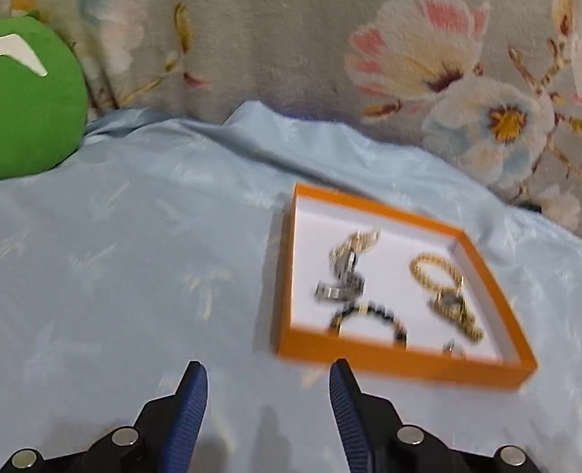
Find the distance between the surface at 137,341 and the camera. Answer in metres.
0.189m
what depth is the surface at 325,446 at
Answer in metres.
0.163m
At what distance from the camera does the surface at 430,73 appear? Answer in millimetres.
422mm
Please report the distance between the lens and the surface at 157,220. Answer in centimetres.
29.1cm
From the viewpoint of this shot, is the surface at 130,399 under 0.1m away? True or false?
false
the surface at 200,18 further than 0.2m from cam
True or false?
true
